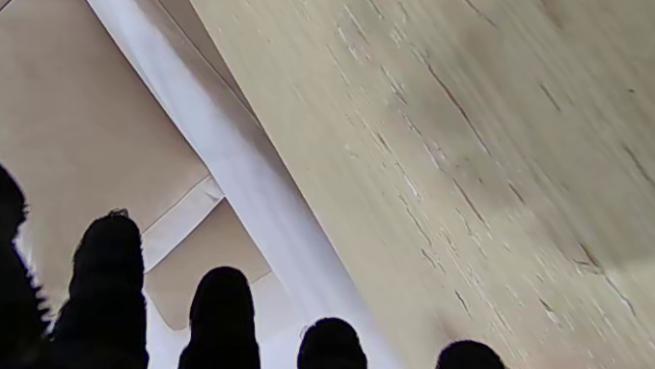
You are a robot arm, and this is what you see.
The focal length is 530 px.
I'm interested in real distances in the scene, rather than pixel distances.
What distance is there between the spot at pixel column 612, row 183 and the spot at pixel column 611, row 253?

3.1 cm

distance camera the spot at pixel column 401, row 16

22.2 cm

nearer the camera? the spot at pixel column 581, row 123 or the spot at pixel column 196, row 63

The spot at pixel column 581, row 123

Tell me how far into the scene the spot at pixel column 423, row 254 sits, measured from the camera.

34.0 cm

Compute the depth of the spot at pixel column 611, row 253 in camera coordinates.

19.9 cm

